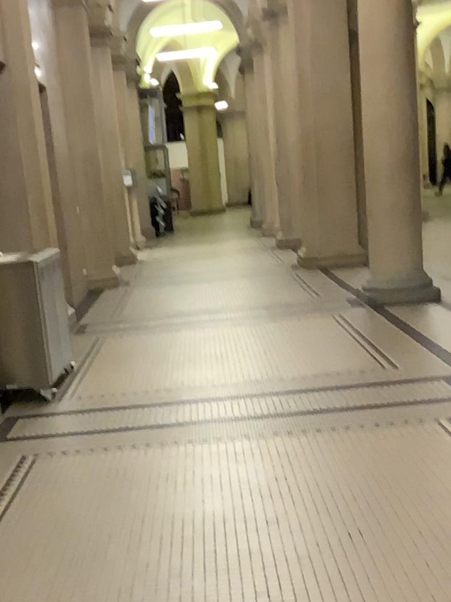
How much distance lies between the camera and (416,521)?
377 centimetres

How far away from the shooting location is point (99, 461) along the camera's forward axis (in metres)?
4.87

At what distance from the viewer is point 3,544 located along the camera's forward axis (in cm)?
387

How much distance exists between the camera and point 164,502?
419cm
